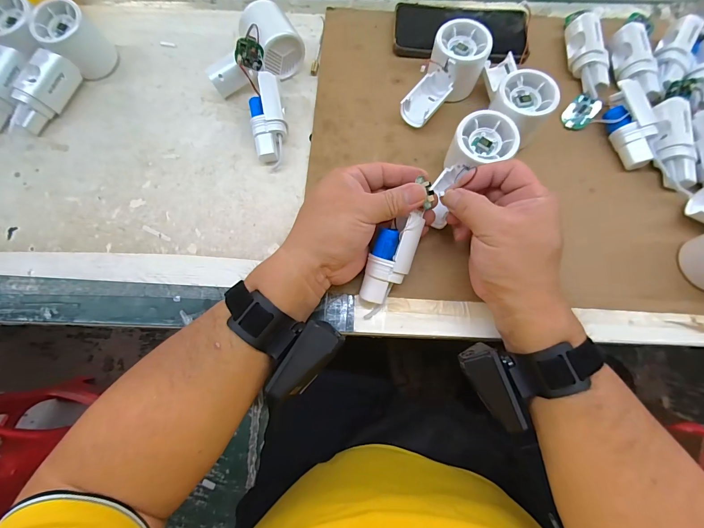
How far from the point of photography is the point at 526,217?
0.245 meters

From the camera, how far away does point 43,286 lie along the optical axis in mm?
331

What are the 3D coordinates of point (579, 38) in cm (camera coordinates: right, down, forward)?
(26.3, -26.1, 37.6)

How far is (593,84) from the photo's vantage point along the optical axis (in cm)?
36.6

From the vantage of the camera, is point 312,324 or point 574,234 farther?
point 574,234

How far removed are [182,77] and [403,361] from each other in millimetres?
516

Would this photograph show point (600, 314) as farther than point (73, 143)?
No

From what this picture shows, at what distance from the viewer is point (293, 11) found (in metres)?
0.433

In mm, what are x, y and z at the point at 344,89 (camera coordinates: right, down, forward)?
(-9, -210, 390)

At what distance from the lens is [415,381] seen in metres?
0.543

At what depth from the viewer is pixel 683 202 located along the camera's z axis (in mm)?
337

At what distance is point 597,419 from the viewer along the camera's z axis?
22.6cm

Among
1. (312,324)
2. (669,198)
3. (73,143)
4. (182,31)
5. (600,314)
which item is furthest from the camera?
(182,31)

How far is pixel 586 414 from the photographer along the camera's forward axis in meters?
0.231

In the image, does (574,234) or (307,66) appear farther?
(307,66)

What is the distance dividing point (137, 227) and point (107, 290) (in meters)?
0.070

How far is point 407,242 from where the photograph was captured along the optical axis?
29.0cm

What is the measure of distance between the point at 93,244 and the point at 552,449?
0.464 meters

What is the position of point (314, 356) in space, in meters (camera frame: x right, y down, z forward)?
(-0.030, 0.074, 0.261)

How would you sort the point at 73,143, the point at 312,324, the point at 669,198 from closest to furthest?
the point at 312,324, the point at 669,198, the point at 73,143

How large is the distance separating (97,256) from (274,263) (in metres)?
0.212

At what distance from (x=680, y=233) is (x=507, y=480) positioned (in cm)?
31.3

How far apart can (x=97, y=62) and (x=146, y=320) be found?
12.82 inches
